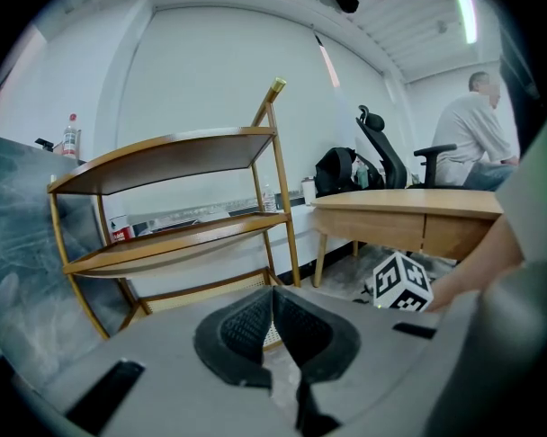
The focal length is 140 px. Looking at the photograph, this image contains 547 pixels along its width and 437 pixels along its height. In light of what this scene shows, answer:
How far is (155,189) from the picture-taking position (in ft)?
1.748

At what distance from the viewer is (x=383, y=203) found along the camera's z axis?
33.7 cm

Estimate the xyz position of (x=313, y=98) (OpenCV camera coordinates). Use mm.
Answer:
(348, -1020, 899)

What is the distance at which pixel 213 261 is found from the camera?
0.548 meters

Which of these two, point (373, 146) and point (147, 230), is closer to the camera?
point (147, 230)

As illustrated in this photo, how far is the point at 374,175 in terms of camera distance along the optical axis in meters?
0.807

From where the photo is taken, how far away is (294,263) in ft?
1.245

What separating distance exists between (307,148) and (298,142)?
0.088 metres

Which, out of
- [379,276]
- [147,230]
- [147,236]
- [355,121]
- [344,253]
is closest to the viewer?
[379,276]

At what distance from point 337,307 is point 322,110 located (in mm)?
1387

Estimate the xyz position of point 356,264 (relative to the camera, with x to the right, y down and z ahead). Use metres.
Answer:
(0.529, 0.296, 0.765)

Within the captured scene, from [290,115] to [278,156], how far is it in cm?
77.8

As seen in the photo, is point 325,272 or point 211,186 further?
point 325,272

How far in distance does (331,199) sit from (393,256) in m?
0.457

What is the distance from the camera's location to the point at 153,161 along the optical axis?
0.843 feet

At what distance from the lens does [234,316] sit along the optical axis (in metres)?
0.062

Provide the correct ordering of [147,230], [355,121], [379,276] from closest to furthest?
[379,276] < [147,230] < [355,121]

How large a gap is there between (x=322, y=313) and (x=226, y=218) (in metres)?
0.533

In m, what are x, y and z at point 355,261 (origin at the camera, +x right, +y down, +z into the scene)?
(0.546, 0.285, 0.803)

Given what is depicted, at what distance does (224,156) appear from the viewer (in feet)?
1.252

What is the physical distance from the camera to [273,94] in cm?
28.6

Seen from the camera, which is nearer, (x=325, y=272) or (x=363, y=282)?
(x=363, y=282)

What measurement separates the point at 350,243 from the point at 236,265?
2.516ft
